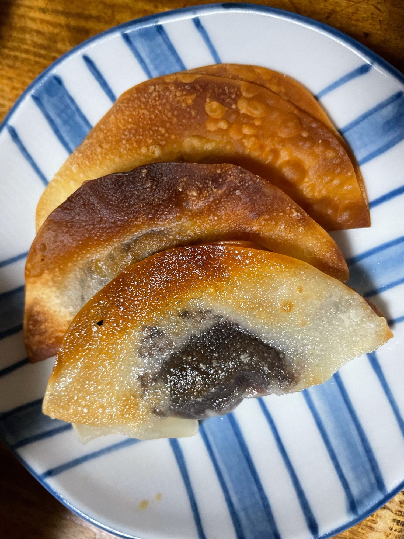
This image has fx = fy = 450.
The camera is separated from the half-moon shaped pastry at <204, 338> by 4.6 inches.
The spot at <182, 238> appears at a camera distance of 4.6 inches.
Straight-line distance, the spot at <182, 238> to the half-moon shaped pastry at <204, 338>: 1.1 inches.
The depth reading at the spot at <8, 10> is 5.3 inches.
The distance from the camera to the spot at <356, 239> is 5.0 inches.
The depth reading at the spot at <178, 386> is 4.7 inches.
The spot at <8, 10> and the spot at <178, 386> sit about 4.8 inches from each other.
